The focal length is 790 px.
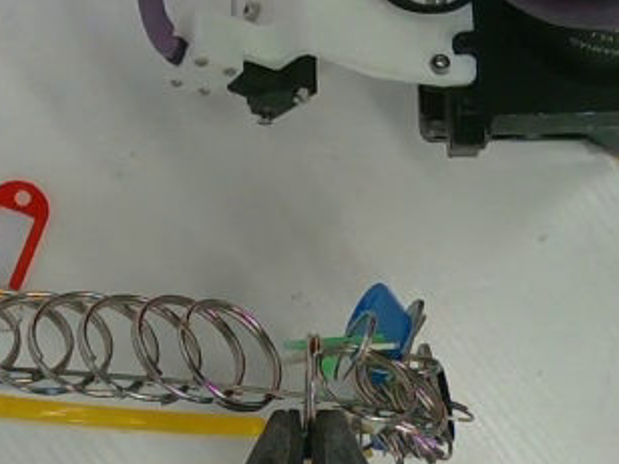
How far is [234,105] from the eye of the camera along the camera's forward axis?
31.5 cm

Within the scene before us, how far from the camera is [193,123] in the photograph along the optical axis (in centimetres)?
31.1

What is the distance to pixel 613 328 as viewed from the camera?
319mm

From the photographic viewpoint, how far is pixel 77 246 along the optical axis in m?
0.296

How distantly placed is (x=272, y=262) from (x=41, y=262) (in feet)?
0.282

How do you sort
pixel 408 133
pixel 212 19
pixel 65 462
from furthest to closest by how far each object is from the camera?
pixel 408 133 > pixel 65 462 > pixel 212 19

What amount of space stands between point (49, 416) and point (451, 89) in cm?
17.9

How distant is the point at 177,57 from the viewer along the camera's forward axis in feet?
0.742

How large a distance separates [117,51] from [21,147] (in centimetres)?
5.3

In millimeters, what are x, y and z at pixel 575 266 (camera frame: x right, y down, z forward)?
(110, 14, 322)

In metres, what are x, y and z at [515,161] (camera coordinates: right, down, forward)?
(0.085, -0.028, 0.327)

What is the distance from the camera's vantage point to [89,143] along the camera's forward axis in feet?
0.998

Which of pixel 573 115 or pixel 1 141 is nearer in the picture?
pixel 573 115

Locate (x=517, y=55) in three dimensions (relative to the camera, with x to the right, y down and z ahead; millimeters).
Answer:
(58, -49, 223)

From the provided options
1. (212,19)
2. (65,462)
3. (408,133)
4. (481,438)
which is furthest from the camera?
(408,133)

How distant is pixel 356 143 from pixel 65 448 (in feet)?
0.531

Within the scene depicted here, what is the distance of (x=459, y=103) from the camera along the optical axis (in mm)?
225

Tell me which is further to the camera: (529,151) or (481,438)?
(529,151)

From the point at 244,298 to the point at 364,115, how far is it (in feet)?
0.290

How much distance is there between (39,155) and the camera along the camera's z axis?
300 millimetres

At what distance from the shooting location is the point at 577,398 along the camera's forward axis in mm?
311

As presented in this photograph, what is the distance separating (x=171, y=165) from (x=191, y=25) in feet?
0.307
